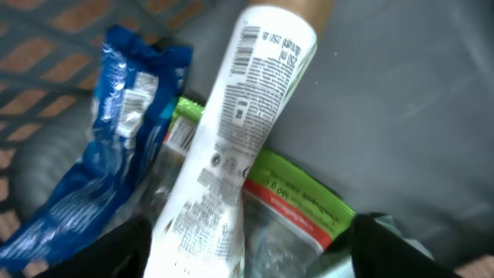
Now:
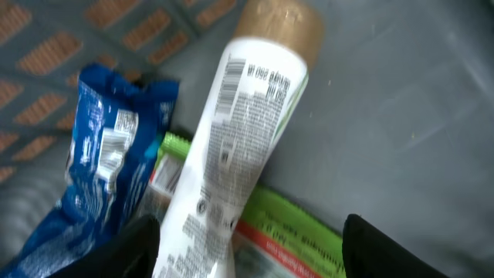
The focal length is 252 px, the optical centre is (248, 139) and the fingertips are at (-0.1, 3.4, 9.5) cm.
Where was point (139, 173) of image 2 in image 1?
[155, 132]
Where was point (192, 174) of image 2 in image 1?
[207, 131]
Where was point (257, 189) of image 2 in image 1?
[264, 150]
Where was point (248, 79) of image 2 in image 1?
[262, 42]
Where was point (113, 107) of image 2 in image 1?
[133, 68]
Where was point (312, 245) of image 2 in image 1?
[312, 201]
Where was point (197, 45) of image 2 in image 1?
[212, 13]
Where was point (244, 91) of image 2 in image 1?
[259, 54]
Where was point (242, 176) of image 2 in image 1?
[255, 129]
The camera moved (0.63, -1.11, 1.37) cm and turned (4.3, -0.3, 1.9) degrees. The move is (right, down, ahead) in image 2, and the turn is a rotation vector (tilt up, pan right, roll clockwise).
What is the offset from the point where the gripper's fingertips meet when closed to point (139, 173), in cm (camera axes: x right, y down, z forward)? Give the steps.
Same point in image 1: (155, 132)
Lens distortion: small
Corrected for the turn = (155, 132) rotated by (-4.3, 0.3, -1.9) degrees = (157, 154)
Shift in y = 154 - 173 = -19 px
Pixels from centre = 154 - 139 = 15 px
Depth = (focal length * move down - pixels from centre * move ahead) / shift = (252 * (-1.11) - 15 * 1.37) / (-19) = (-279.72 - 20.55) / (-19) = -300.27 / (-19) = 15.8 cm
Right of the camera = (x - centre x) * depth / focal length = (139 - 248) * 15.8 / 252 = -6.8 cm
Down from the camera = (y - centre y) * depth / focal length = (173 - 139) * 15.8 / 252 = 2.1 cm
From the fingertips = (right, down, depth) - fingertips = (-6.8, 2.1, 15.8) - (-0.1, 3.4, 9.5) = (-6.7, -1.3, 6.3) cm
Is that point where the fingertips would close? no
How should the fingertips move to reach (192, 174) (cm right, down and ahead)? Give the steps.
Same point in image 1: (207, 131)
Lens distortion: small
Corrected for the turn = (207, 131) rotated by (-4.3, 0.3, -1.9) degrees = (208, 151)
Shift in y = 151 - 174 = -23 px
Pixels from centre = 151 - 139 = 12 px
Depth = (focal length * move down - pixels from centre * move ahead) / shift = (252 * (-1.11) - 12 * 1.37) / (-23) = (-279.72 - 16.44) / (-23) = -296.16 / (-23) = 12.9 cm
Right of the camera = (x - centre x) * depth / focal length = (192 - 248) * 12.9 / 252 = -2.9 cm
Down from the camera = (y - centre y) * depth / focal length = (174 - 139) * 12.9 / 252 = 1.8 cm
From the fingertips = (right, down, depth) - fingertips = (-2.9, 1.8, 12.9) - (-0.1, 3.4, 9.5) = (-2.8, -1.6, 3.4) cm
Is that point where the fingertips would close? no
